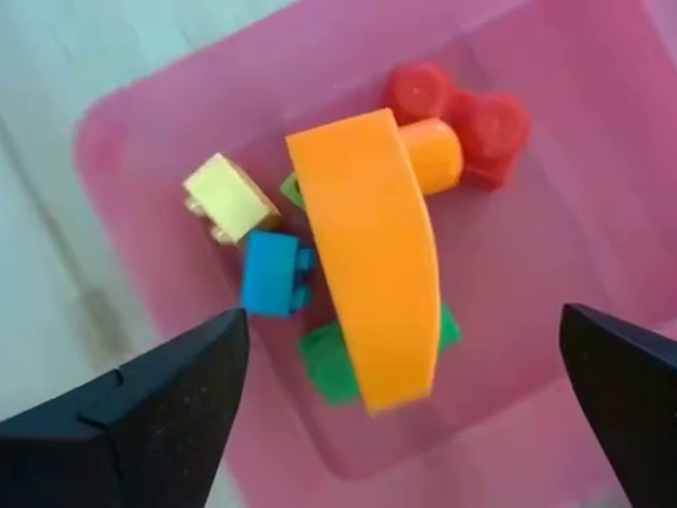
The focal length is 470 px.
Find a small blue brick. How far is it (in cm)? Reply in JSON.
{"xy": [269, 271], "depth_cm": 18.0}
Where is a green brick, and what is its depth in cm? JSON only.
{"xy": [327, 360], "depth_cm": 17.7}
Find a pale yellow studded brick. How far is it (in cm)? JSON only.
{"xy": [228, 198], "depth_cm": 18.2}
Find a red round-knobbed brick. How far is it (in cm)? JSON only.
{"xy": [467, 121], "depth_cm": 18.2}
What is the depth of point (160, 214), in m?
0.215
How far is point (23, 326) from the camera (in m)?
0.213
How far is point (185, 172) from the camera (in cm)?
21.5
